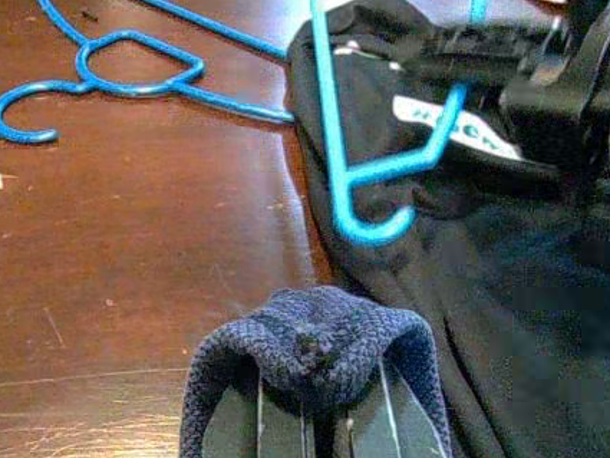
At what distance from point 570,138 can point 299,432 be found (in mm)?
181

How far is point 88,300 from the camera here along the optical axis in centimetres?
23.7

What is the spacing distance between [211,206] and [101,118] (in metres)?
0.099

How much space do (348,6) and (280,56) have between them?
0.056 meters

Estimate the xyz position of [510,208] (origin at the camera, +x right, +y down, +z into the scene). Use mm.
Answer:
(94, -9, 276)

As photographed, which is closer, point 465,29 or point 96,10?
point 465,29

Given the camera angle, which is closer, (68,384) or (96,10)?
(68,384)

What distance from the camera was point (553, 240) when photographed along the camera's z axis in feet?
0.856

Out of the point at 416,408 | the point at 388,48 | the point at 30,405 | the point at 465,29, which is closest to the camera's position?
the point at 416,408

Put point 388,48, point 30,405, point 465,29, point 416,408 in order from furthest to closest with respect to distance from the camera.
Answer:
point 388,48
point 465,29
point 30,405
point 416,408

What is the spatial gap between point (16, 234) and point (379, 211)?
16.7cm

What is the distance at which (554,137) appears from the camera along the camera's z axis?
22.0 cm

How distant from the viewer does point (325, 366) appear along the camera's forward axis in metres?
0.077

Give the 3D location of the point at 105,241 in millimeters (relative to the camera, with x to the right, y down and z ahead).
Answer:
(-91, 6, 261)

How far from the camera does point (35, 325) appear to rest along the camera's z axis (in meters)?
0.226

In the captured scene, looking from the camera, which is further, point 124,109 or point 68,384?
point 124,109

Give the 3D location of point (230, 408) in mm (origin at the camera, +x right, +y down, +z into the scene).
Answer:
(-10, 24, 77)

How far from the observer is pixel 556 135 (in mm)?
219

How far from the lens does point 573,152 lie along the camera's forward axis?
0.222 m

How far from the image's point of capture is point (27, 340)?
0.220 metres

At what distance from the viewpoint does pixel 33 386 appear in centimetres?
20.7

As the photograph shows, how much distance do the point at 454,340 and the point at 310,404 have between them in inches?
6.29
